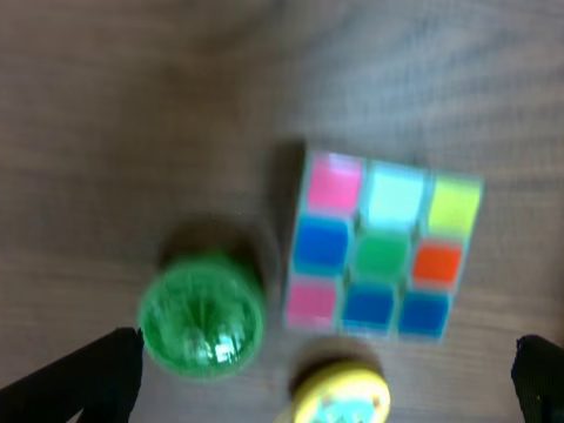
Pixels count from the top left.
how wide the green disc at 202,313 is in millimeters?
About 50 millimetres
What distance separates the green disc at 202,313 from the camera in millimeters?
About 154 millimetres
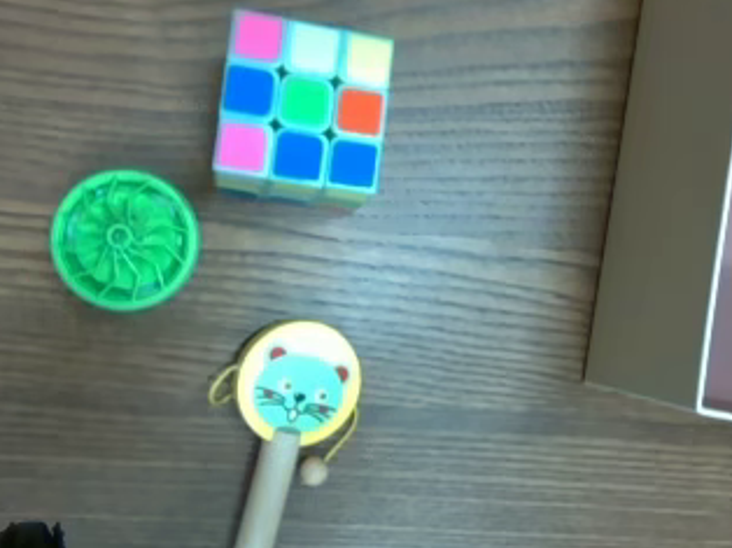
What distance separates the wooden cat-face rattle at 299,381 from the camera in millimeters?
About 296 millimetres
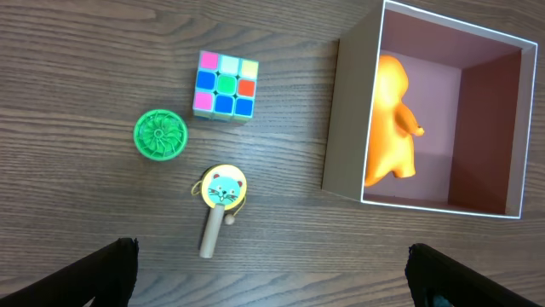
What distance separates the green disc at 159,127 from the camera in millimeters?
About 275 millimetres
